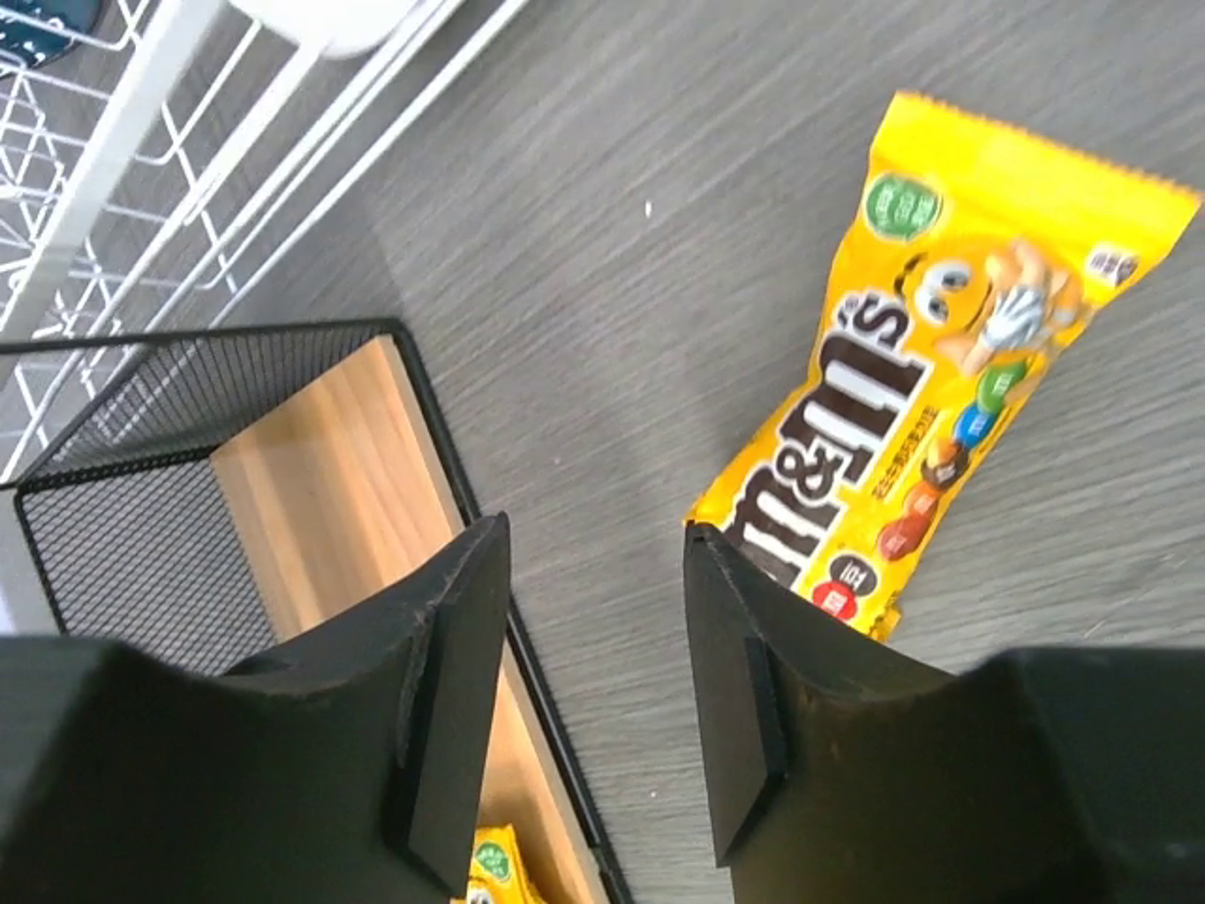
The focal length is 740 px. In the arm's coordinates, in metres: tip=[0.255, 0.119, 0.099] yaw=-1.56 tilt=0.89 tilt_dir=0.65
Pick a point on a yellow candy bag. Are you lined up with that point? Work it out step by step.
Yellow candy bag: at (993, 236)
Going straight down, the gripper lands at: (736, 479)
Error right in the picture ≈ 0.057 m
Error up in the picture ≈ 0.062 m
Picture right, in the arm's axes = (cos(yaw), sin(yaw)) = (cos(-1.56), sin(-1.56)) = (0.011, -1.000)
Picture up, in the arm's axes = (-sin(yaw), cos(yaw)) = (1.000, 0.011)
Move = error right · picture right + error up · picture up = 0.057 · (0.011, -1.000) + 0.062 · (1.000, 0.011) = (0.063, -0.056) m
Target = tip + move = (0.255, 0.119) + (0.063, -0.056) = (0.318, 0.063) m
Length of the move = √(0.063² + (-0.056)²) = 0.084 m
Lined up (within 0.02 m)? 0.084 ≥ 0.02, so no
